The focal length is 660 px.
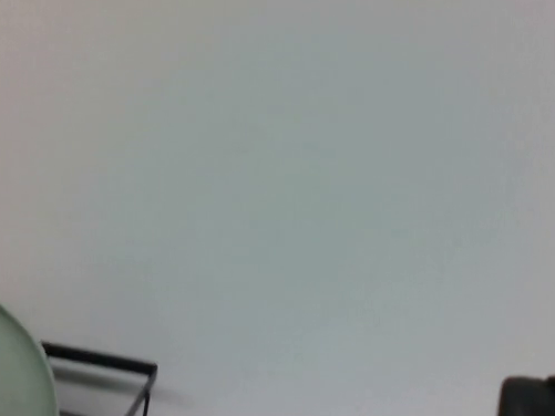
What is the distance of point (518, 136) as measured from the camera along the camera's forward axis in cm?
52.8

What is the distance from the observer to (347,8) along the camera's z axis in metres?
0.53

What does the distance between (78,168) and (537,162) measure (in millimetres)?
362

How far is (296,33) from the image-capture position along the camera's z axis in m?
0.53

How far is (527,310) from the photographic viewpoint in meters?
0.54

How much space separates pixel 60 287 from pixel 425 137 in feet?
1.04

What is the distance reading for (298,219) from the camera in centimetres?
53.0

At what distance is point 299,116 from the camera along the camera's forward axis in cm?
52.9

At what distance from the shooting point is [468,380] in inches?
21.09

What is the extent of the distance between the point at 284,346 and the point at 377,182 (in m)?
0.15

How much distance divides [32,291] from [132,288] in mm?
81

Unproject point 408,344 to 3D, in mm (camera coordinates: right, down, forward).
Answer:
(106, 111, 536)

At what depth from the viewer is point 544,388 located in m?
0.11

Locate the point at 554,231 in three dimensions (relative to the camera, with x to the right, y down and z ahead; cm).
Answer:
(21.9, 1.9, 53.1)

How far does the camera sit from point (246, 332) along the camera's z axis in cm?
53.7

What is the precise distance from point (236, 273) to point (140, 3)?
22.4cm

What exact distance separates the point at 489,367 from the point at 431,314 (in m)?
0.06

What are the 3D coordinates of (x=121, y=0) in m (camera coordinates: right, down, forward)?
(-0.121, -0.161, 0.527)
